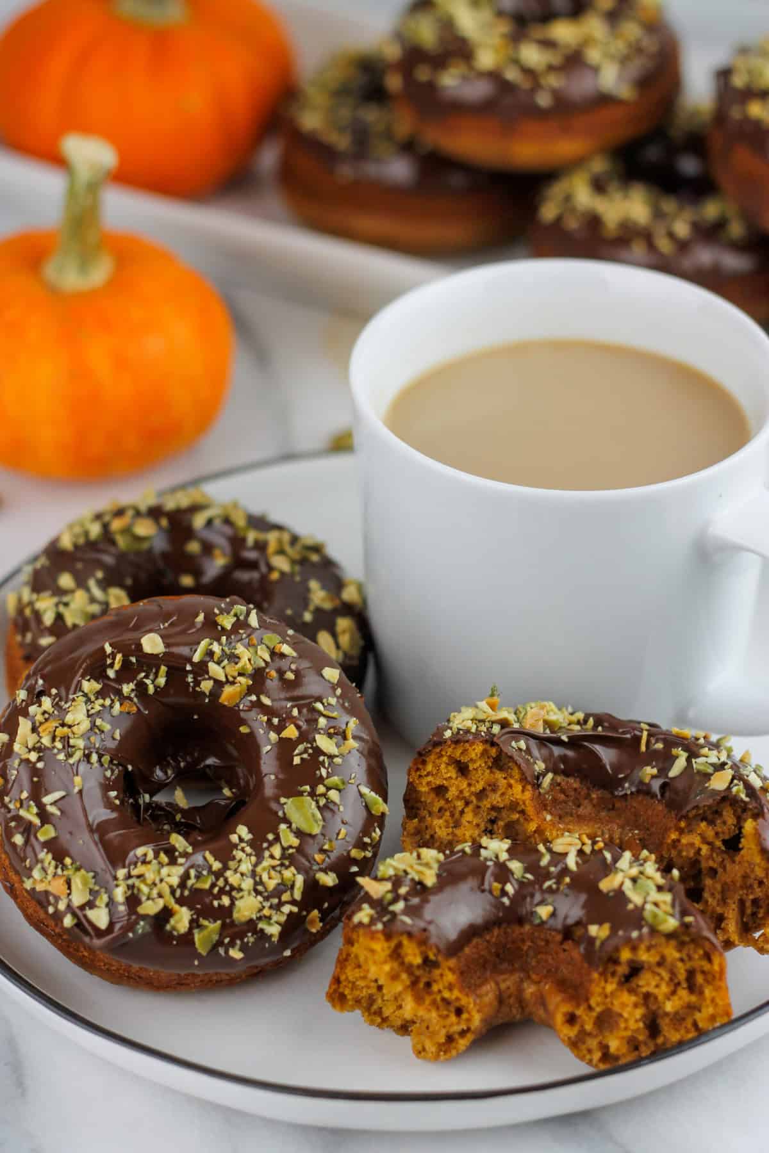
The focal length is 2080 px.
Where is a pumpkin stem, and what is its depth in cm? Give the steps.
Position in the image: (82, 218)
Endpoints: (75, 291), (90, 136)
Size in pixels = √((90 - 75)² + (291 - 136)²) = 156 px
Real size ≈ 4.1 cm
Distance = focal length · real size / size in pixels = 2080 · 4.1 / 156 = 54.7 cm
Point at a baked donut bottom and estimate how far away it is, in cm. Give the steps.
Position in the image: (532, 989)
Endpoints: (331, 982), (728, 1003)
Size in pixels = √((728 - 331)² + (1003 - 982)²) = 398 px
Real size ≈ 7.4 cm
Distance = focal length · real size / size in pixels = 2080 · 7.4 / 398 = 38.7 cm
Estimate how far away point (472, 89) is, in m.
0.593
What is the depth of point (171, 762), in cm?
42.6
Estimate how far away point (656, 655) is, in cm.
43.5
